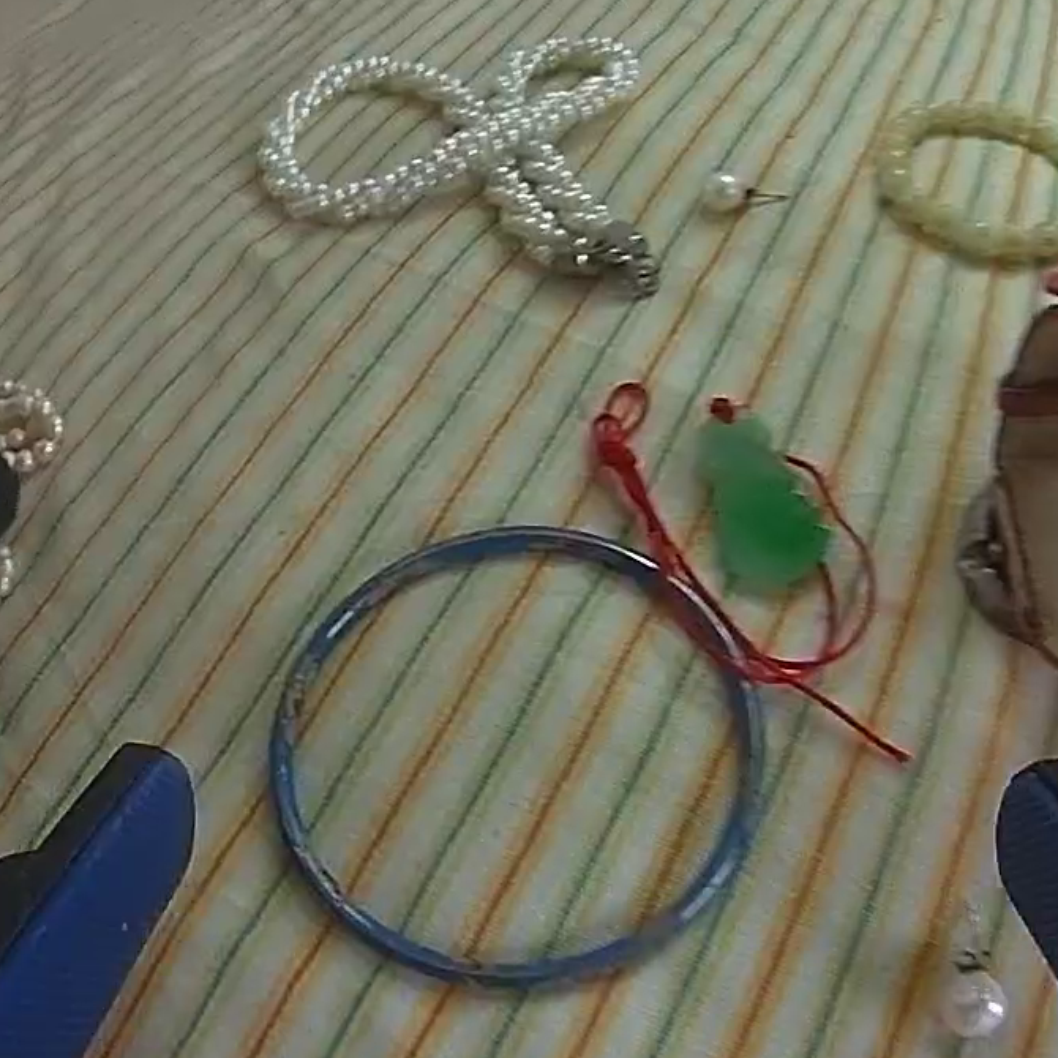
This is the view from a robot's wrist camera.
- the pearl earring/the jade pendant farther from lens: The jade pendant.
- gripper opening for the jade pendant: 2 centimetres.
